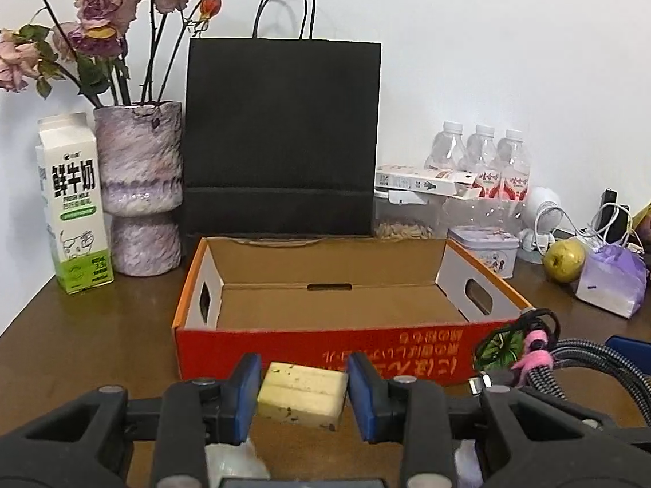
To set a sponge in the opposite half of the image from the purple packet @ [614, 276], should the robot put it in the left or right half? left
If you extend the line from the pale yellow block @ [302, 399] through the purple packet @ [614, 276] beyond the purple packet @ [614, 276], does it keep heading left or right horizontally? right
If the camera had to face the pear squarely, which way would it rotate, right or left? right
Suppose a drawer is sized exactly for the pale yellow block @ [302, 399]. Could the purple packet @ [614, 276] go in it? no
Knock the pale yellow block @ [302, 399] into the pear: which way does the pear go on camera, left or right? right
